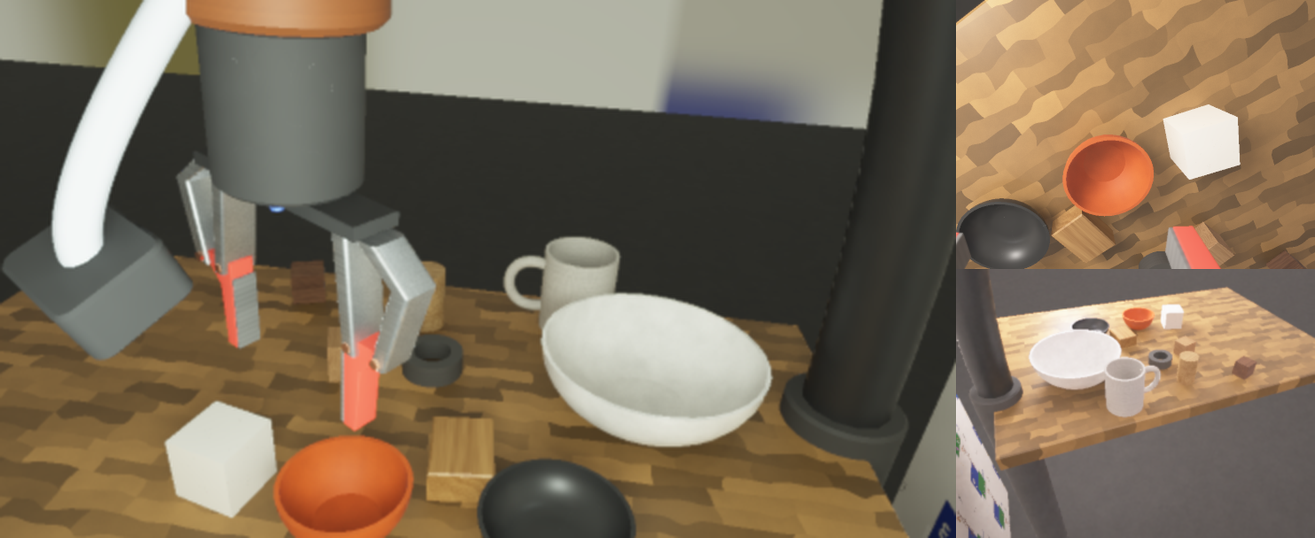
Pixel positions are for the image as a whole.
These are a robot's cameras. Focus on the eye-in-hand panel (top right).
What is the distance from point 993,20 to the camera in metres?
0.178

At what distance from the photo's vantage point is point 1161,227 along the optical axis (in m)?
0.296

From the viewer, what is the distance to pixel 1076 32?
19.8cm

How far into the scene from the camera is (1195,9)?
219 millimetres

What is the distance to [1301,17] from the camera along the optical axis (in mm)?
245

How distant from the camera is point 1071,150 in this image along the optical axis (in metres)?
0.232

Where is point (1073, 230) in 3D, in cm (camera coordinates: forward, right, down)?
(23.6, -6.9, 10.4)

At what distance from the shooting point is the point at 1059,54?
0.200 meters

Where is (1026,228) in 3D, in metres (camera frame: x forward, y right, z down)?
(0.246, -0.128, 0.110)

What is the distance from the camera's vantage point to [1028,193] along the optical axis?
0.236 metres

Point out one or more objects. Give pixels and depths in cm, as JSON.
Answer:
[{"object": "block", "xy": [1083, 234], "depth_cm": 24.1}, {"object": "bowl", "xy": [1107, 175], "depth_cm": 24.8}]
